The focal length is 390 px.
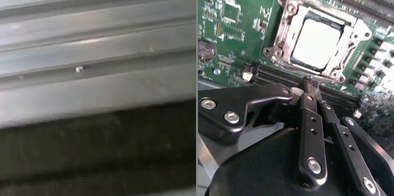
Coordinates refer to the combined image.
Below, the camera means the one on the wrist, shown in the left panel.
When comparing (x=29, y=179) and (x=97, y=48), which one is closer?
(x=29, y=179)

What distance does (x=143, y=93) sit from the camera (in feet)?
0.772

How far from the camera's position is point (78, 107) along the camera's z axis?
0.235 metres

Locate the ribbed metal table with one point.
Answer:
(92, 7)

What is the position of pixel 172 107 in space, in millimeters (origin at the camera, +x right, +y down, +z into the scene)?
(11, 1, 56)

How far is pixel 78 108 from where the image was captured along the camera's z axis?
23.5 centimetres

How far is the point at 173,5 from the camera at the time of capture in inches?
9.62

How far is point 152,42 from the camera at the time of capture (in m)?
0.241

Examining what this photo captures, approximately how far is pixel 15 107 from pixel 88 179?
0.187 meters

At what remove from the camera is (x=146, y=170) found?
0.056 metres

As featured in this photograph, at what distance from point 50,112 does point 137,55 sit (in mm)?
62

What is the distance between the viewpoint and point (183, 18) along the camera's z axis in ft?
0.796

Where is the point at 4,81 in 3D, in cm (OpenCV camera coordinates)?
(-5.5, -0.9, 23.9)

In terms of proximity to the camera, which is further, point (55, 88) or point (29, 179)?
point (55, 88)

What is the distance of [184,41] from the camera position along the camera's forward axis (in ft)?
0.788
